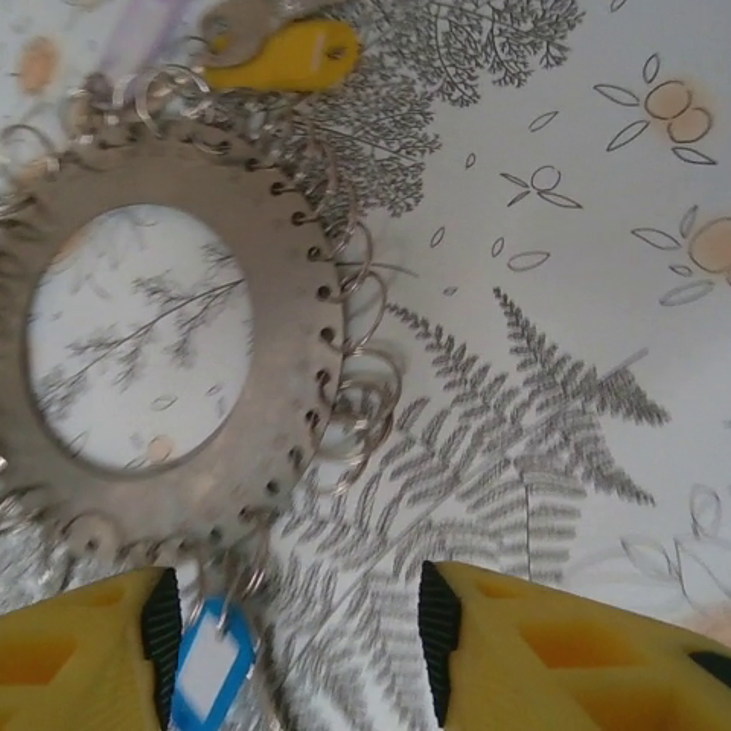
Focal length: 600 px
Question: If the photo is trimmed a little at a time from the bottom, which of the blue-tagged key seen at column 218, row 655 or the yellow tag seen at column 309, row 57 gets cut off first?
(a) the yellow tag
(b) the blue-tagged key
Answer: b

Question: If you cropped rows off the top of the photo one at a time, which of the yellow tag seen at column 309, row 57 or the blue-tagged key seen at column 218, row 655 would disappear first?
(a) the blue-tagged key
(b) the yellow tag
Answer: b

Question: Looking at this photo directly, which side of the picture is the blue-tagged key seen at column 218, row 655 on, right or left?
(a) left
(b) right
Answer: a

